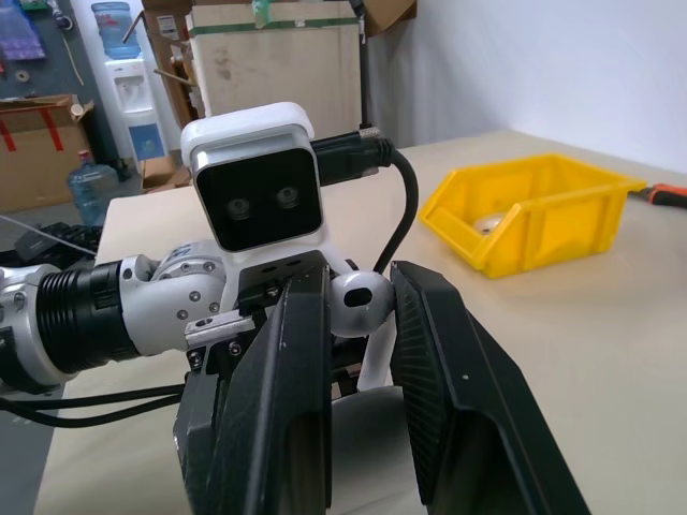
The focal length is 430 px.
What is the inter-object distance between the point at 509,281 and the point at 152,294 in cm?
29.4

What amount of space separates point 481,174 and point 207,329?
0.401 meters

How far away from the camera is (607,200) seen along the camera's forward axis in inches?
15.13

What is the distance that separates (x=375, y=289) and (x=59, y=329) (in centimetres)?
19.3

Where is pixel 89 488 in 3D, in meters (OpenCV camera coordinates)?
(-0.138, 0.127, 0.234)

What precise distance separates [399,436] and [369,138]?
10.6 centimetres

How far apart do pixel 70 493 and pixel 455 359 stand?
262 mm

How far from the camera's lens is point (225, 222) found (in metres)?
0.150

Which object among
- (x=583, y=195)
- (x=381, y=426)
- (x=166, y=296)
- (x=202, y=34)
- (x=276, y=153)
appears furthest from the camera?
(x=202, y=34)

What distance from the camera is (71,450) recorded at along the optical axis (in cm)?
25.7

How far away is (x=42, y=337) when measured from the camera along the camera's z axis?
0.212m

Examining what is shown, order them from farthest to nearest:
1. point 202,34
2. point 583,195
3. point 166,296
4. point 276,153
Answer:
1. point 202,34
2. point 583,195
3. point 166,296
4. point 276,153

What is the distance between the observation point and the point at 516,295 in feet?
1.170

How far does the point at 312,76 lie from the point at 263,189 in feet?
3.100

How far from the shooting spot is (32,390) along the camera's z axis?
0.221m

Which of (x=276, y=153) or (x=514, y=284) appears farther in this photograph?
(x=514, y=284)

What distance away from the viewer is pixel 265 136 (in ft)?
0.464

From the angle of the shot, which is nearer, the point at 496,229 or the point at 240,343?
the point at 240,343

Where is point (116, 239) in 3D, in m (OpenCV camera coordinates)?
(-0.294, -0.027, 0.557)

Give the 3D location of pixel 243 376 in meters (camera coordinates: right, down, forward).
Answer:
(-0.015, 0.018, 0.065)

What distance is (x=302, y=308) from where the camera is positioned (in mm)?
73

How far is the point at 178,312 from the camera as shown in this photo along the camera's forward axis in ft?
0.734

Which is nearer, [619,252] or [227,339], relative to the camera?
[227,339]
